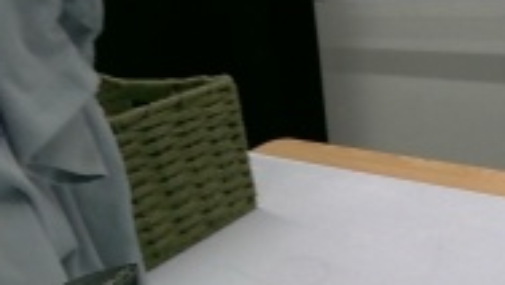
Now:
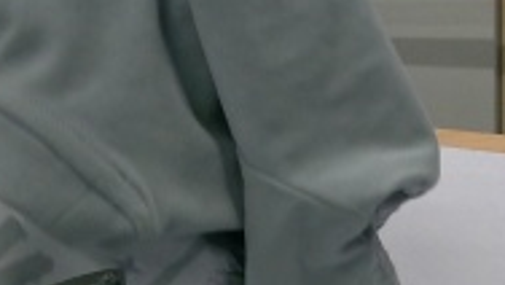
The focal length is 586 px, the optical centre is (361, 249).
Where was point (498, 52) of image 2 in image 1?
out of view
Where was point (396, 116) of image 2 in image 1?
moved
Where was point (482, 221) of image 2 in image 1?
out of view
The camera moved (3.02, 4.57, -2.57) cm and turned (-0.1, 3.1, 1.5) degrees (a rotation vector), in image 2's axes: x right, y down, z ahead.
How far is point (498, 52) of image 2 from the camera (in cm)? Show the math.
In image 1: out of view, so can't triangulate
Estimated depth ~ 153.6 cm
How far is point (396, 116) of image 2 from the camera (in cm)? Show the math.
In image 1: it moved, so can't triangulate
Estimated depth ~ 20.9 cm
